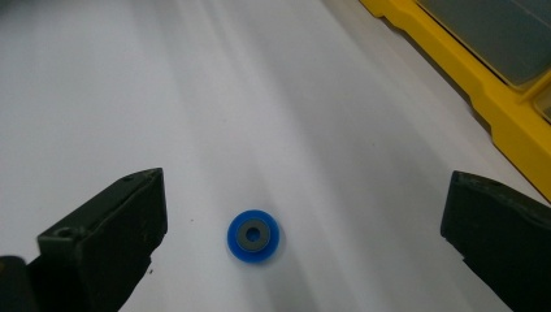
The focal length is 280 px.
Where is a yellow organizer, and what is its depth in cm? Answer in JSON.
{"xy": [513, 108], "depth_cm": 17.1}
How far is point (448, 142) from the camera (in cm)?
18.9
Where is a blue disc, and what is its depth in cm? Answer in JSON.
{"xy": [254, 230], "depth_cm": 16.3}
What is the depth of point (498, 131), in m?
0.18
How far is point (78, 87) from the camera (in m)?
0.22
